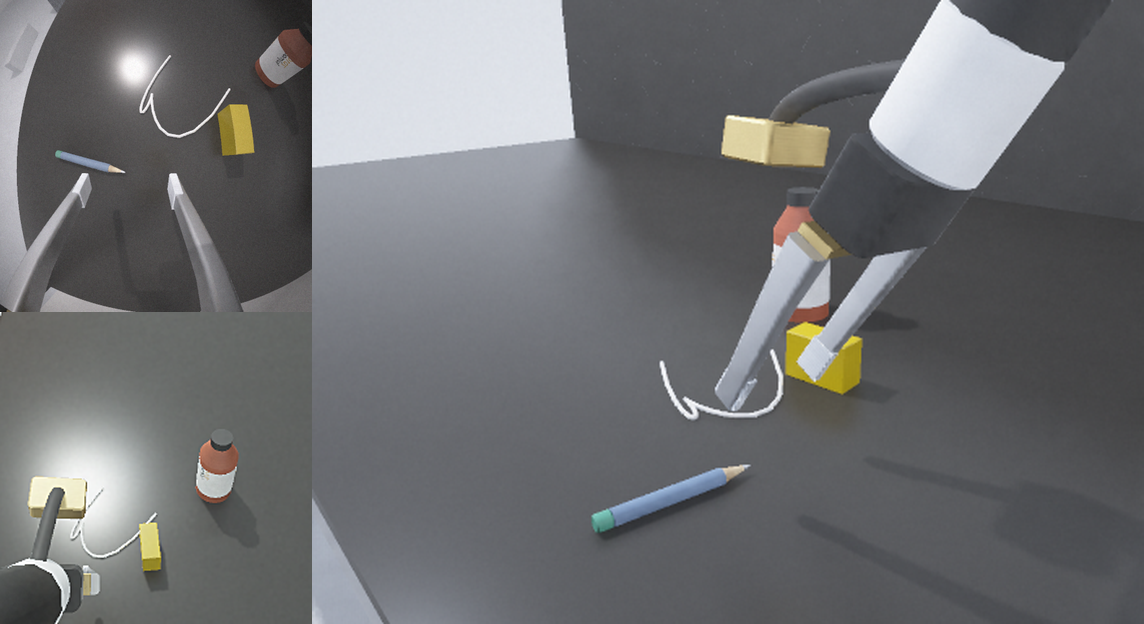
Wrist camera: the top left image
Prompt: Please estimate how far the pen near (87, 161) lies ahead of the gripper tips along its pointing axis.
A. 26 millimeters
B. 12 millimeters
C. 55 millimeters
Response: C

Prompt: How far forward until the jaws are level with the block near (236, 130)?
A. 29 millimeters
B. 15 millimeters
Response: A

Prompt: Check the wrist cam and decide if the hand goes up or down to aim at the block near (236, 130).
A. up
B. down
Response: A

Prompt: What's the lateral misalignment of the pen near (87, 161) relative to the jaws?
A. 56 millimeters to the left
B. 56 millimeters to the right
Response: A

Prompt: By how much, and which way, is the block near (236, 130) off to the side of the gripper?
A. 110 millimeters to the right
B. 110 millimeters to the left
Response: A

